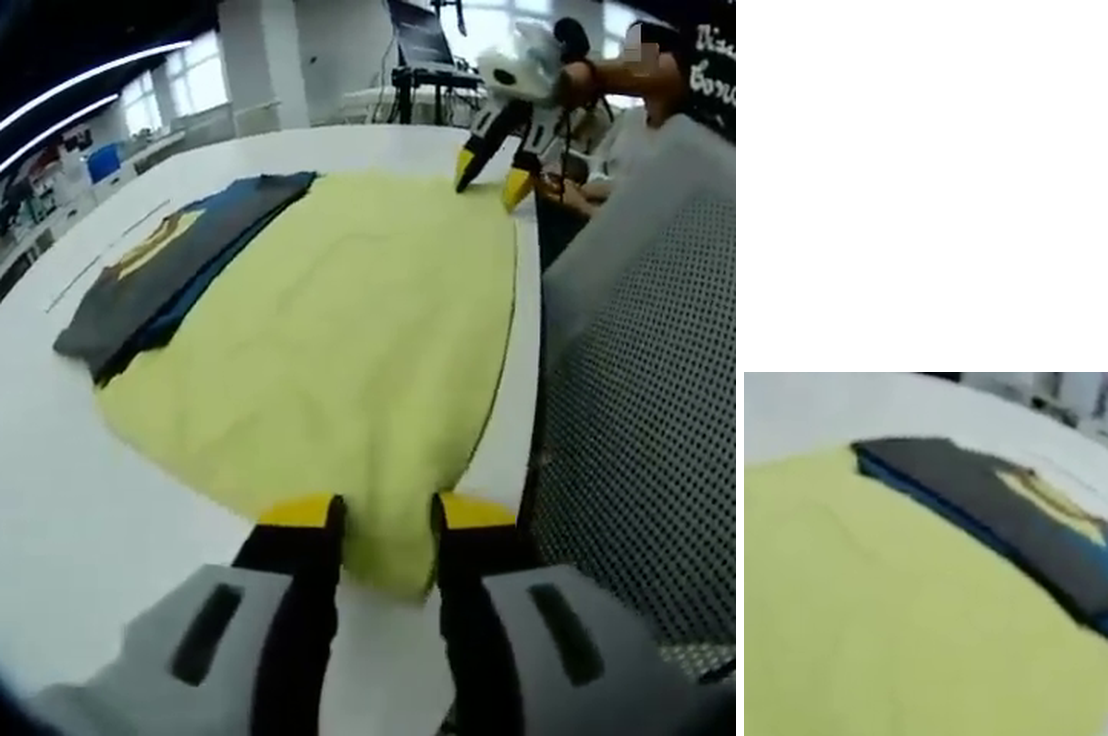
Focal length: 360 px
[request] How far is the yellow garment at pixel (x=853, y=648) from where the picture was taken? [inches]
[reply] approx. 6.3 inches
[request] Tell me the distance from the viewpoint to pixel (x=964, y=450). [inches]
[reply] approx. 18.3 inches
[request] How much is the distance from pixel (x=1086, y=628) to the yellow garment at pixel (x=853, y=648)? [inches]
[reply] approx. 6.1 inches
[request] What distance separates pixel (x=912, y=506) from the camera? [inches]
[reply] approx. 11.7 inches
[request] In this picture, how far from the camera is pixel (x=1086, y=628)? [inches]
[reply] approx. 8.6 inches
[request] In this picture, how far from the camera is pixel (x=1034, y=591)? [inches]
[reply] approx. 9.3 inches
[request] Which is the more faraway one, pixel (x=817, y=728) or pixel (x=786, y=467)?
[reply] pixel (x=786, y=467)
